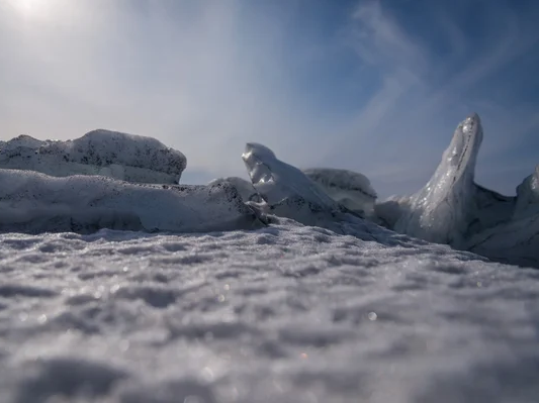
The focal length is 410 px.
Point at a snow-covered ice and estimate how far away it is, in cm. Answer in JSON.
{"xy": [346, 188], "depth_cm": 255.9}
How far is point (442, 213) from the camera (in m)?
1.70
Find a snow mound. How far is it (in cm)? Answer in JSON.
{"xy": [287, 188], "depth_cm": 167.4}
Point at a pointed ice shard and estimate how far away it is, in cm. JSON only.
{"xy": [447, 191], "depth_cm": 171.5}
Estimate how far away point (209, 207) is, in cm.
119.5
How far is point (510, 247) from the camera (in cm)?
155.0
